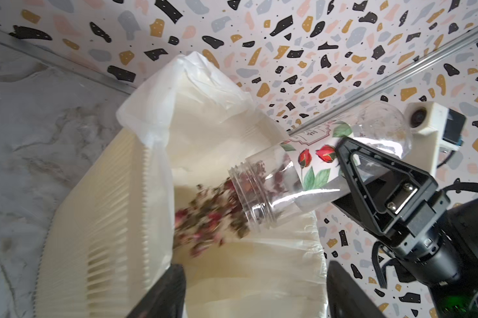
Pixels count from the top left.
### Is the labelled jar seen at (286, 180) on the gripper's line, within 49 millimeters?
yes

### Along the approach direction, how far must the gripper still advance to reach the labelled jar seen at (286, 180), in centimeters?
About 7.6 centimeters.

